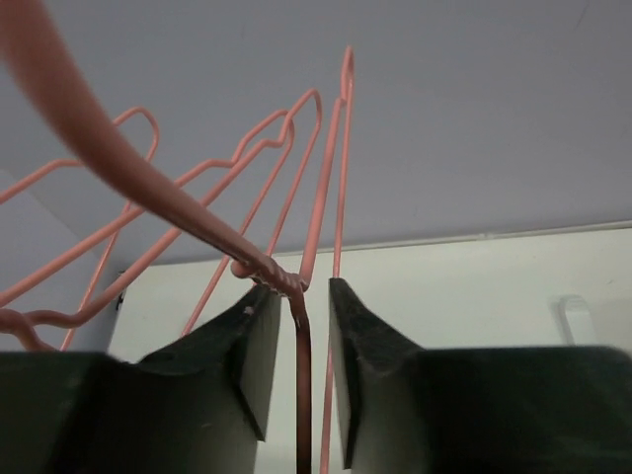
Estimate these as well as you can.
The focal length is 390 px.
Give me the range from the camera to pixel 217,384. In centimetres, please. Number only. Answer: 6
Camera distance of pixel 572,191? In centimetres, please. Number only. Answer: 53
what is distance of pixel 170,153 to the camera
In centimetres, please. Number only. Answer: 47
